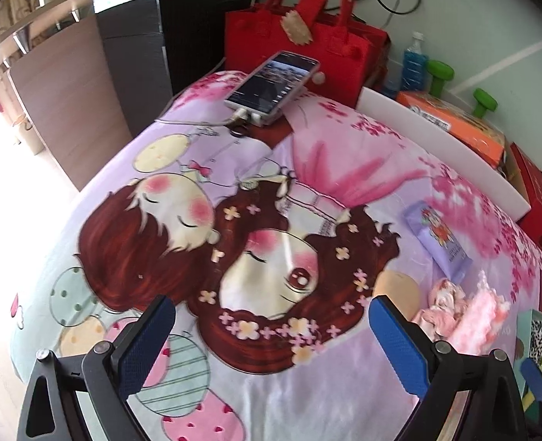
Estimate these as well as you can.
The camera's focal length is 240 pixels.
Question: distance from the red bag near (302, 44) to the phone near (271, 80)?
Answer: Around 132mm, point to point.

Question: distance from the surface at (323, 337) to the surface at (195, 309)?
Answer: Around 106mm, point to point.

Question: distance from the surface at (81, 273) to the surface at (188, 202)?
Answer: Around 130mm, point to point.

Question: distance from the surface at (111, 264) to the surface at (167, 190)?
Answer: Around 90mm, point to point.

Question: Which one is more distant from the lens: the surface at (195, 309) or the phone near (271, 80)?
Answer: The phone near (271, 80) is farther.

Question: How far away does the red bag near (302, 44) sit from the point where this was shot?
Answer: It's about 343mm away.

